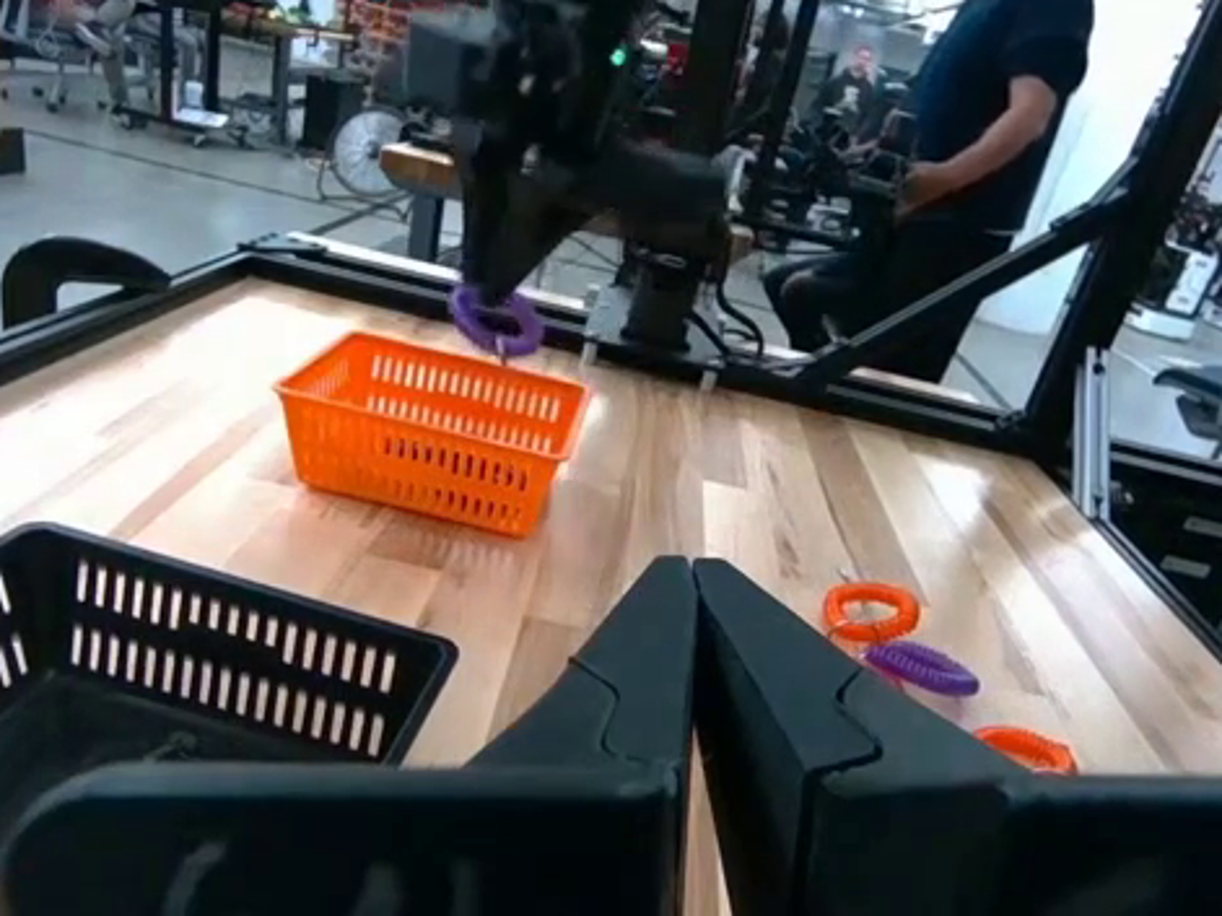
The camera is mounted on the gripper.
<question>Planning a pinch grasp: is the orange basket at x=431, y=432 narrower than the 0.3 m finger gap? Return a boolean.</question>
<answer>true</answer>
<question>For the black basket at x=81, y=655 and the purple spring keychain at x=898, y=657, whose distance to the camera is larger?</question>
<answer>That would be the purple spring keychain.</answer>
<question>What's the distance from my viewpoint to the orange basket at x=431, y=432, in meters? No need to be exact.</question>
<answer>Around 0.42 m.</answer>
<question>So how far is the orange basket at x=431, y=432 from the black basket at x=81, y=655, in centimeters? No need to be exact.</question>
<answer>That's roughly 18 cm.</answer>
